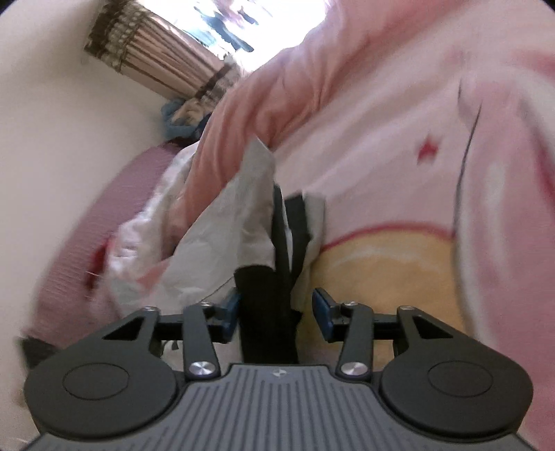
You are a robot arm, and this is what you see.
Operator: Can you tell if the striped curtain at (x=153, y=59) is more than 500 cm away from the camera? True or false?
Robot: false
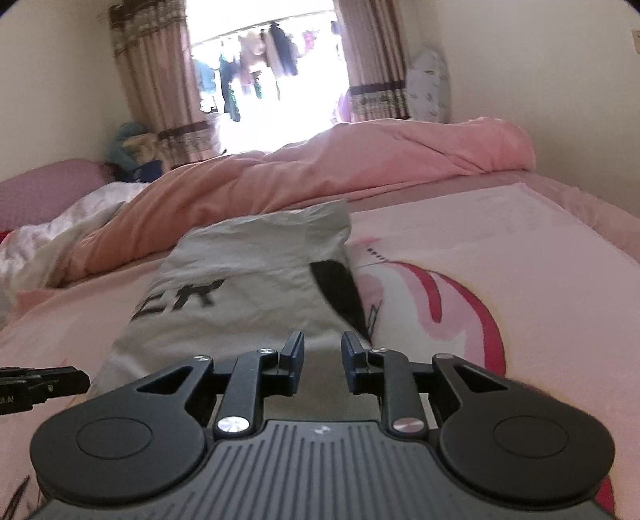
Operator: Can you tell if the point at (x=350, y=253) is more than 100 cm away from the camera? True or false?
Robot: false
